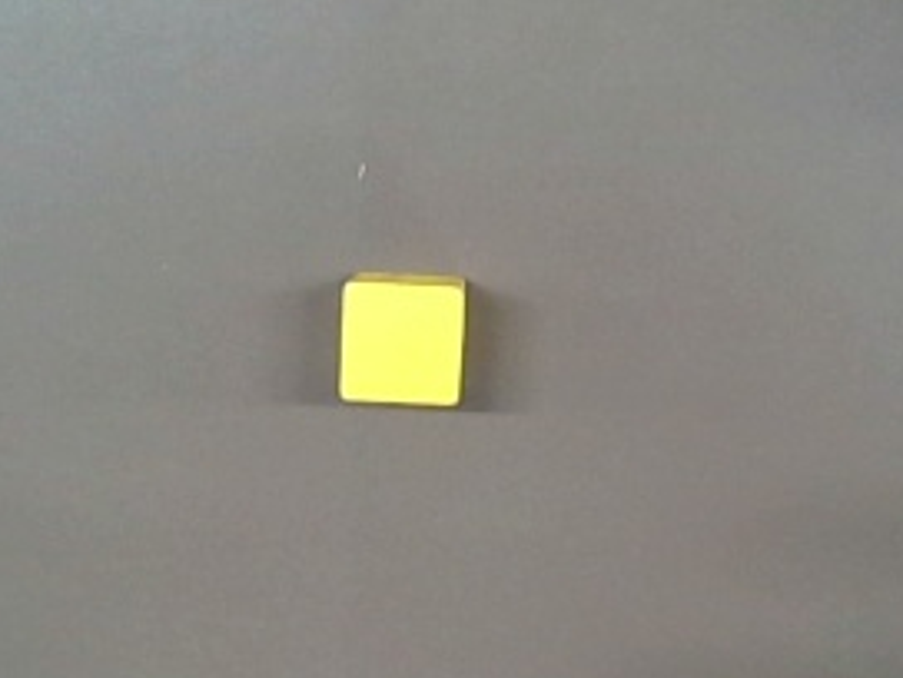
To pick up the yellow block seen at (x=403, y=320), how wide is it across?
About 0.049 metres across.

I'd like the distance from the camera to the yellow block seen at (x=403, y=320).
It's roughly 0.529 metres from the lens.

